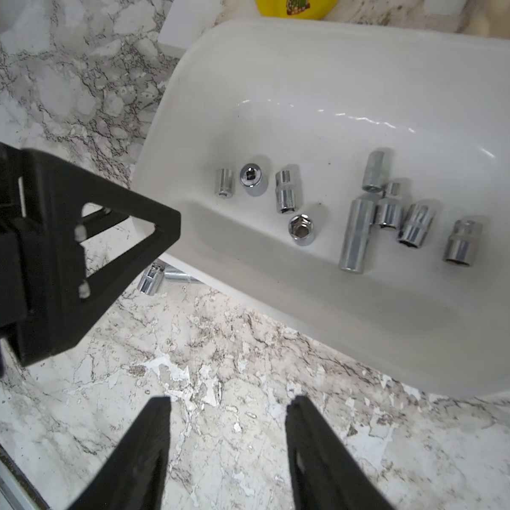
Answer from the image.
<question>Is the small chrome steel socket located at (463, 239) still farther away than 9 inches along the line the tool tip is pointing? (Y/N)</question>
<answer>N</answer>
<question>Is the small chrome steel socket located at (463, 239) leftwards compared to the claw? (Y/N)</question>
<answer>N</answer>
